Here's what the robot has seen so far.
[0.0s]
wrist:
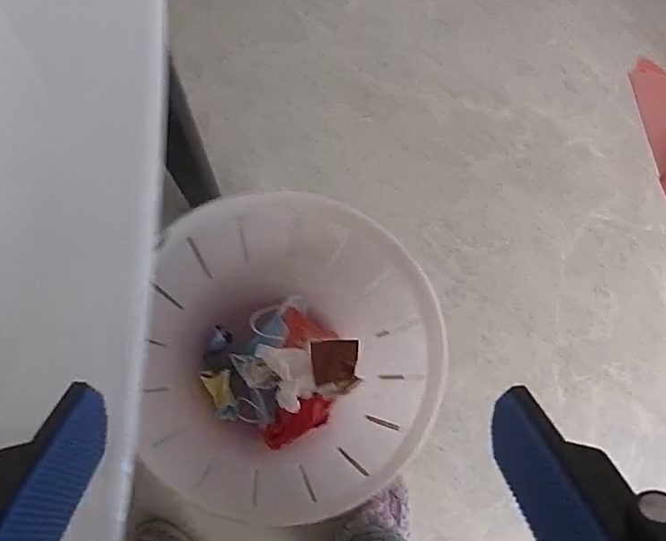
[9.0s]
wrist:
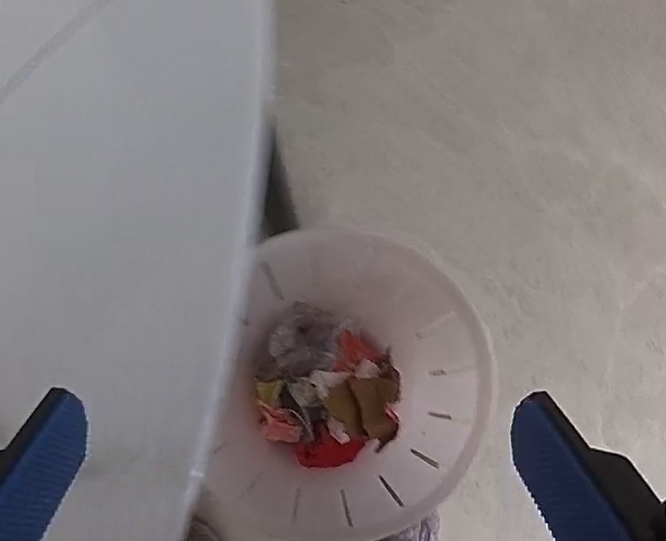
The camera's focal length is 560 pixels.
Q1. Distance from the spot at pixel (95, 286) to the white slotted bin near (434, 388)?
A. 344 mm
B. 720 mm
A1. A

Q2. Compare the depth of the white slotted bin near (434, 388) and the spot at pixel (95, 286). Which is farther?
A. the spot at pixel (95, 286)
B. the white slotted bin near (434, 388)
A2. B

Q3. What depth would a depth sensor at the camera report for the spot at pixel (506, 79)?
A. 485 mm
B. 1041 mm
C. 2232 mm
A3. B

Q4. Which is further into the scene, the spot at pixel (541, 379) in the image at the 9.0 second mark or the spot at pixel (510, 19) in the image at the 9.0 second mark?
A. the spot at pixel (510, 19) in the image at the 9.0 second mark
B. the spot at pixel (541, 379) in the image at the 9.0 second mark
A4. A

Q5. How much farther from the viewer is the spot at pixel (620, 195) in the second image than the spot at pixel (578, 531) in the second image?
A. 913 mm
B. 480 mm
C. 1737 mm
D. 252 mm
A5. A

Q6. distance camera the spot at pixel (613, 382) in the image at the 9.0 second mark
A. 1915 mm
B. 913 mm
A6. B

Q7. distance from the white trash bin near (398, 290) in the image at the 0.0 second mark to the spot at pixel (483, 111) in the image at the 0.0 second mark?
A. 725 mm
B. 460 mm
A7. A

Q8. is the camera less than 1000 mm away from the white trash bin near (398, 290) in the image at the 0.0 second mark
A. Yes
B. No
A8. A

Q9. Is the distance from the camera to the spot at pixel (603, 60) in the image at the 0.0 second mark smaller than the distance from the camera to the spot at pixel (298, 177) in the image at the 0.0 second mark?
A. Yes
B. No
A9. B

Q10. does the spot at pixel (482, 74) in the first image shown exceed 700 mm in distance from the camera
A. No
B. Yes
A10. B

